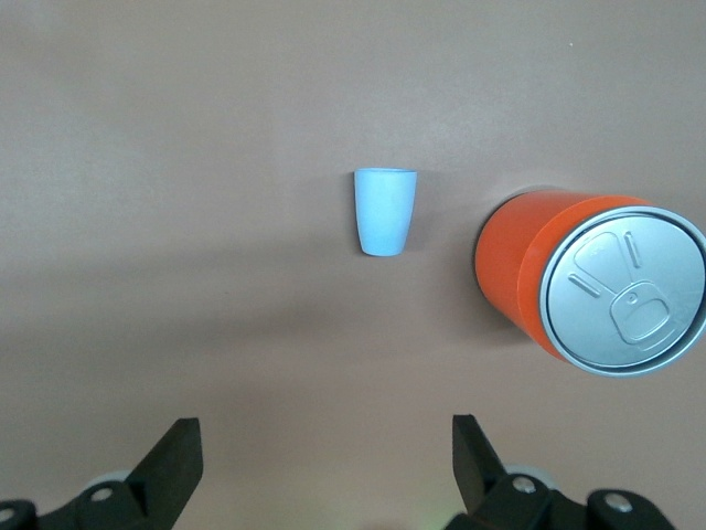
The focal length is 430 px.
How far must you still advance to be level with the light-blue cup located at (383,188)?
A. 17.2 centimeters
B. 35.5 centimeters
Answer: B. 35.5 centimeters
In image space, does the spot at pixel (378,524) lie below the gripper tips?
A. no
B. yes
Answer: B. yes
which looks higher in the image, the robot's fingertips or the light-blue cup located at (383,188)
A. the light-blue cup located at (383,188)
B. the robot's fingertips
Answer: A. the light-blue cup located at (383,188)
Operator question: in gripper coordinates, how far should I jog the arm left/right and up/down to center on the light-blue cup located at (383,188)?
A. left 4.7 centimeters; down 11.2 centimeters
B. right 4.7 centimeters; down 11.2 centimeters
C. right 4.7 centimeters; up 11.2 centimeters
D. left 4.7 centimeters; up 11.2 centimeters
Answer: C. right 4.7 centimeters; up 11.2 centimeters
